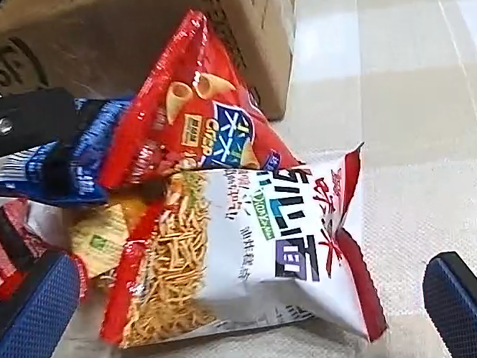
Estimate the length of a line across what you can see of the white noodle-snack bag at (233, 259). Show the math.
Physical span: about 6.3 cm
Opposite edges: (222, 169), (243, 330)
Span in pixels = sqrt((243 - 222)^2 + (330 - 169)^2) = 162 px
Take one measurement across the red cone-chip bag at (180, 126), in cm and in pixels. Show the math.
Physical span: about 7.8 cm
Opposite edges: (99, 179), (245, 86)
Span in pixels = sqrt((245 - 99)^2 + (179 - 86)^2) = 173 px
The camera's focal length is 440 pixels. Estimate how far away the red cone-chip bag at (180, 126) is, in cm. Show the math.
Depth = focal length * physical span / span in pixels = 440 * 7.8 / 173 = 19.8 cm
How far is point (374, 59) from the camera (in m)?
0.28
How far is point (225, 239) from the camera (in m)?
0.15
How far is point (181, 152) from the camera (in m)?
0.19
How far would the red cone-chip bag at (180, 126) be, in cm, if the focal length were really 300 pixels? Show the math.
Depth = focal length * physical span / span in pixels = 300 * 7.8 / 173 = 13.5 cm
